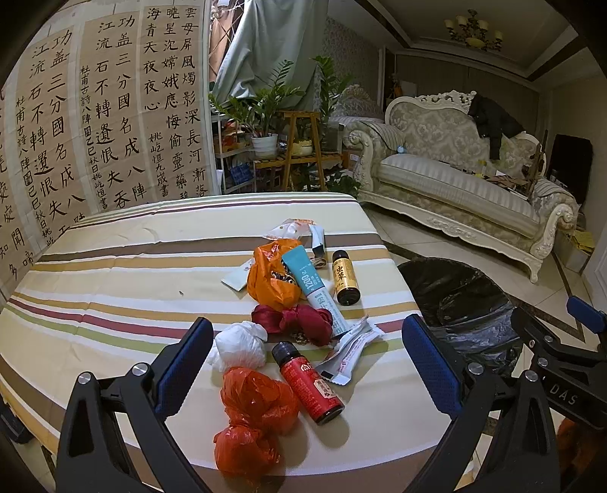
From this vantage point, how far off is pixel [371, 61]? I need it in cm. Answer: Looks like 326.9 centimetres.
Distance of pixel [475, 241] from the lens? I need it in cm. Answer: Close to 129.2 centimetres.
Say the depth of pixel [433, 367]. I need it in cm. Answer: The depth is 7.0 centimetres.
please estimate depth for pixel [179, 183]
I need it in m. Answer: Its depth is about 0.965 metres.
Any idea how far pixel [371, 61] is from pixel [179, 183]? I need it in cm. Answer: About 440.1 centimetres apart.
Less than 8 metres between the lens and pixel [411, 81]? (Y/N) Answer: Y.
